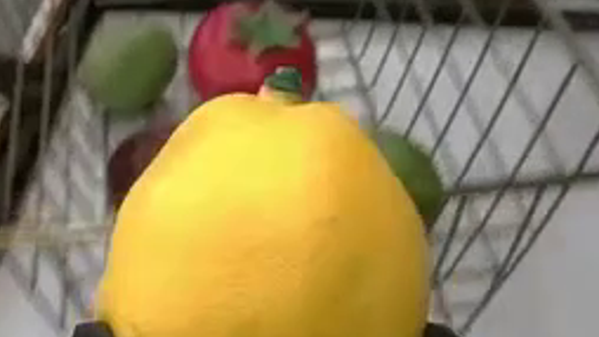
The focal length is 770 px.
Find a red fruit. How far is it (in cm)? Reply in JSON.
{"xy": [248, 43], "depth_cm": 37.9}
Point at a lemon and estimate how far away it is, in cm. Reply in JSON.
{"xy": [265, 293], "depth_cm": 8.9}
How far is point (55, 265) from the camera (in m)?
0.370
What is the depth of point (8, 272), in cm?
37.2
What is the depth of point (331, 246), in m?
0.089
